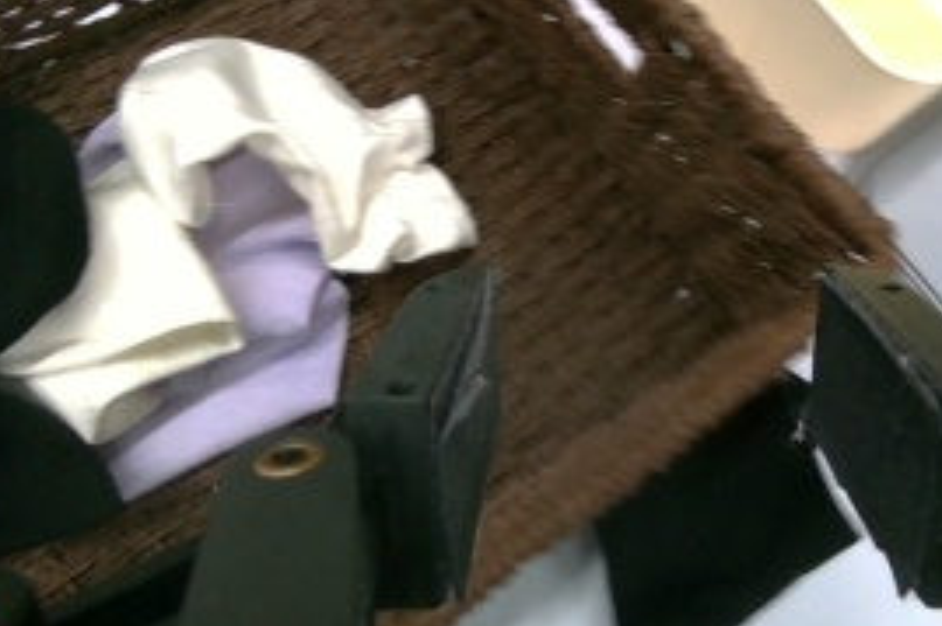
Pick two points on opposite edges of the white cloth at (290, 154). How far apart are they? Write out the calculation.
True size ≈ 11.5 cm
Edges: (122, 104), (463, 207)
Size in pixels = √((463 − 122)² + (207 − 104)²) = 356 px
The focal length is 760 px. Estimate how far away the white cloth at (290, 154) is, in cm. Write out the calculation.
Distance from the camera = focal length × true size ÷ size in pixels = 760 × 11.5 ÷ 356 = 24.6 cm
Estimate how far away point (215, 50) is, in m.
0.262
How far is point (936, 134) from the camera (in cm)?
33.4
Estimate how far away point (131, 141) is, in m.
0.241
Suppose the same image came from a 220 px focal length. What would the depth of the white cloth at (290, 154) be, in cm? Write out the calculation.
Distance from the camera = focal length × true size ÷ size in pixels = 220 × 11.5 ÷ 356 = 7.1 cm
